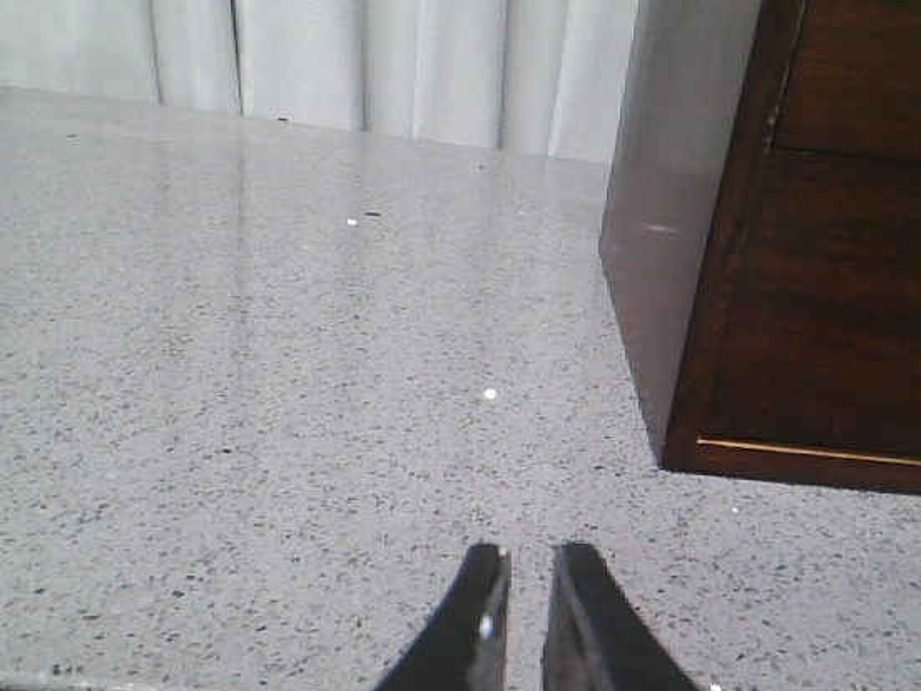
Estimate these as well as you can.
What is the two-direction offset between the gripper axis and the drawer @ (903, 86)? 10.8 cm right / 6.4 cm up
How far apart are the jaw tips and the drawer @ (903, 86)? 19.8 cm
